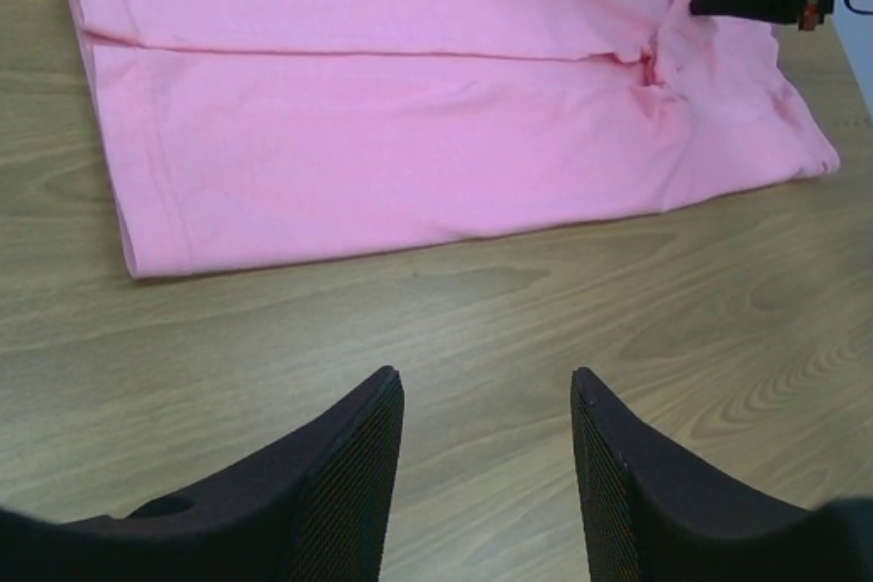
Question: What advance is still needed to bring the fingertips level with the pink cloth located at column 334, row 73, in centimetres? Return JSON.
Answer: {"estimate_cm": 24.1}

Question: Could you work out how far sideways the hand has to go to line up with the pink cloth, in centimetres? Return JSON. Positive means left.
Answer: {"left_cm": 9.0}

